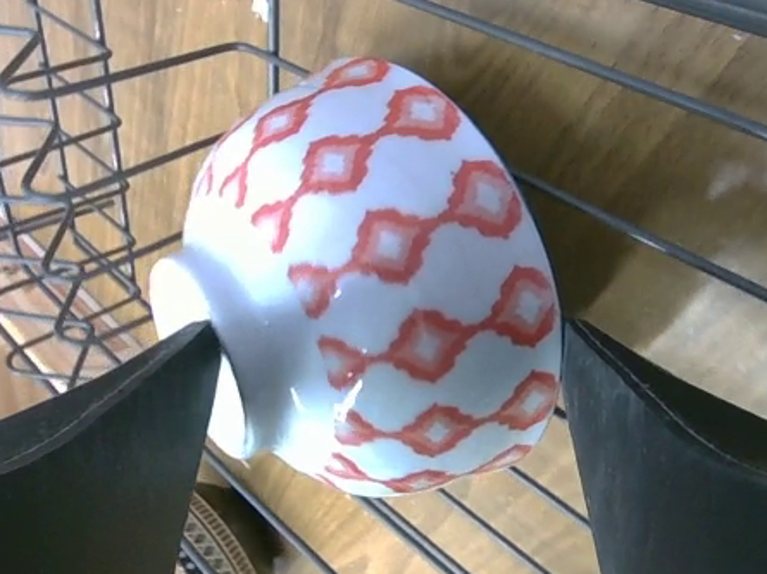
Question: Does the width of the red-patterned bowl exceed 9 cm? Write 1 for yes and 0 for no.
Answer: 0

